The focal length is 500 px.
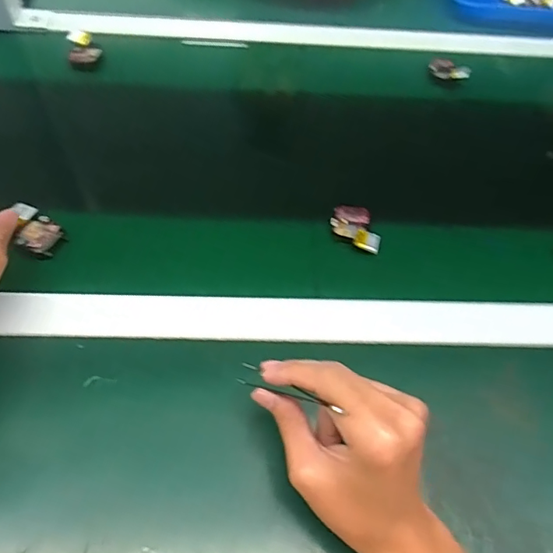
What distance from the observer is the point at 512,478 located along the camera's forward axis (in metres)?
0.379

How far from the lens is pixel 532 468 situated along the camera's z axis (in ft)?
1.256

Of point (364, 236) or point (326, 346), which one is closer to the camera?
point (326, 346)

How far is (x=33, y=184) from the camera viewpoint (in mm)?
743

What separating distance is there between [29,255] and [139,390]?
0.555 feet

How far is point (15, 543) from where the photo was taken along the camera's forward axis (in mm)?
334

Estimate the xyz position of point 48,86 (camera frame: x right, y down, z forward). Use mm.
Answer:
(-320, -266, 695)

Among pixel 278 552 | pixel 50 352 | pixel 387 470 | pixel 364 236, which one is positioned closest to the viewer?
pixel 387 470

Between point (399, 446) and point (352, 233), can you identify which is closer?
point (399, 446)

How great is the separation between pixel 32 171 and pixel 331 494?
0.660 meters

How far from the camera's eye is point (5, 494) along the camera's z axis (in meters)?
0.349

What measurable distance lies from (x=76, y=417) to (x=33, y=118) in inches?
19.93

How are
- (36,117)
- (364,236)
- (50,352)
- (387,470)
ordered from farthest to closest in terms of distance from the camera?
(36,117)
(364,236)
(50,352)
(387,470)

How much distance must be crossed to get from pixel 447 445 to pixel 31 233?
0.409 metres

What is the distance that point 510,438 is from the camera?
39.4 centimetres

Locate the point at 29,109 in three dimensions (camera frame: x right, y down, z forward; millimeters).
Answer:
(-347, -235, 697)

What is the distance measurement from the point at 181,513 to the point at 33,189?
0.574m

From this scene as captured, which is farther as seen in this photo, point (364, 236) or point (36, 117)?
point (36, 117)

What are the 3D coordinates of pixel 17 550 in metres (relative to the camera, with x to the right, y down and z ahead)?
(-0.173, 0.183, 0.332)

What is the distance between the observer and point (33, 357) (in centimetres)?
39.6

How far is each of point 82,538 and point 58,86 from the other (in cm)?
60.1

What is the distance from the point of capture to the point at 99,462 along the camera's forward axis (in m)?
0.367

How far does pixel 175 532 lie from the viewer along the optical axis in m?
0.354
